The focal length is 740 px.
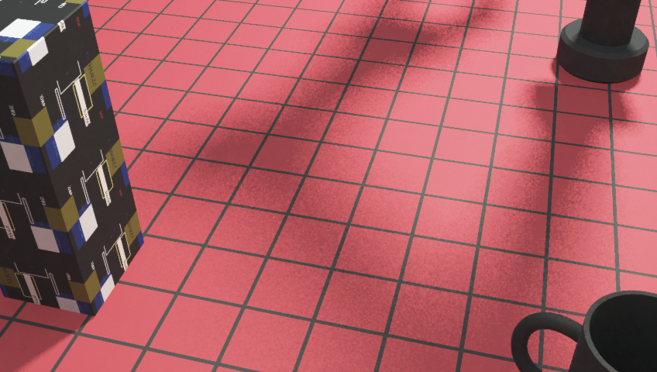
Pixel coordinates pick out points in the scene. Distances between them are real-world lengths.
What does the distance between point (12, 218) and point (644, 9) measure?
0.756 meters

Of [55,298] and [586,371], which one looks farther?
[55,298]

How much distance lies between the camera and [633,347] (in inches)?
17.60

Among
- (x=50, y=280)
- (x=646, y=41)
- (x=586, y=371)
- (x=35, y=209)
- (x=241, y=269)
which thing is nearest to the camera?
(x=586, y=371)

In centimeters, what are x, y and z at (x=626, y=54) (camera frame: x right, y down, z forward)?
(30.0, -13.2, 74.7)

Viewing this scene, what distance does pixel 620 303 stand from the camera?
42.4 centimetres

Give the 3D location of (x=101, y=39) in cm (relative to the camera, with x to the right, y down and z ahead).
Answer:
(-26.3, -16.9, 85.7)

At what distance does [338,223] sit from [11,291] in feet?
0.831

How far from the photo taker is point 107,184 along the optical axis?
0.521 m

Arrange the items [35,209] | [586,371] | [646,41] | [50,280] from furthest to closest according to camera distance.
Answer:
[646,41], [50,280], [35,209], [586,371]

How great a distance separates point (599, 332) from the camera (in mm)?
437

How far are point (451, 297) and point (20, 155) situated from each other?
0.308 m

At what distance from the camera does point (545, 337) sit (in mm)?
514

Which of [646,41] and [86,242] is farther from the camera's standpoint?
[646,41]

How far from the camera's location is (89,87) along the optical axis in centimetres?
47.9

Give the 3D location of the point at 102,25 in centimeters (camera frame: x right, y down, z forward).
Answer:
(-26.9, -19.2, 88.6)

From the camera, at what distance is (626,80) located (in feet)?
2.510

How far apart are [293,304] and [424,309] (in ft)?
0.311

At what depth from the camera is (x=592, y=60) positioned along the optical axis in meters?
0.754

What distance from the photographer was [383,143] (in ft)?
2.272

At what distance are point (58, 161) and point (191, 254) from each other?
154mm

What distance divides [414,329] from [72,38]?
0.972ft
